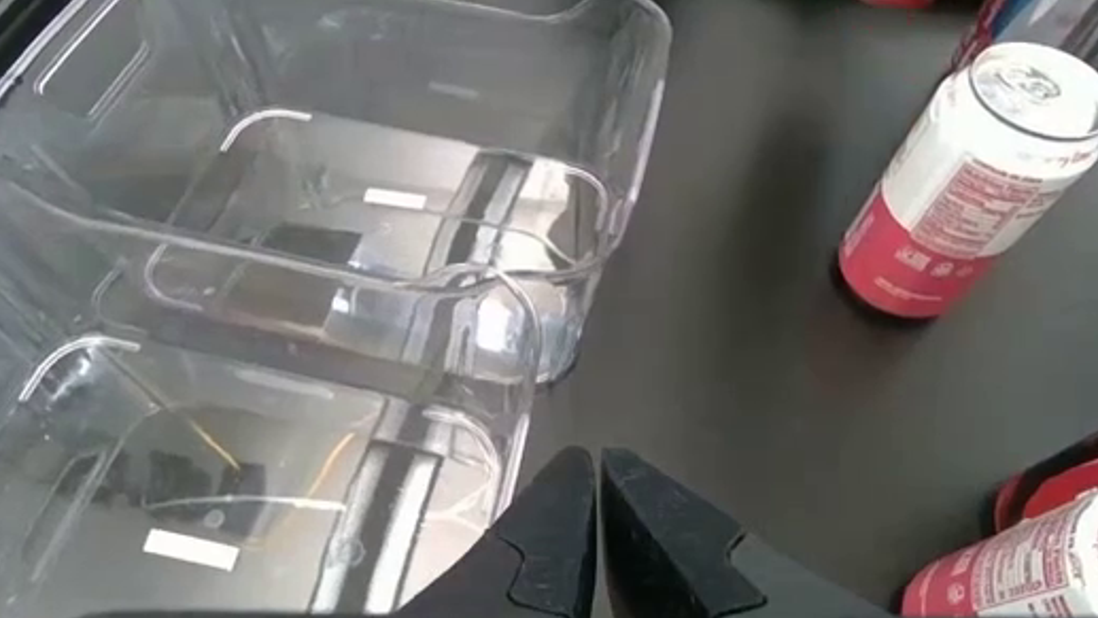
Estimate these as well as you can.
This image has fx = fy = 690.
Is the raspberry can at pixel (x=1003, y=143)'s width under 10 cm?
Yes.
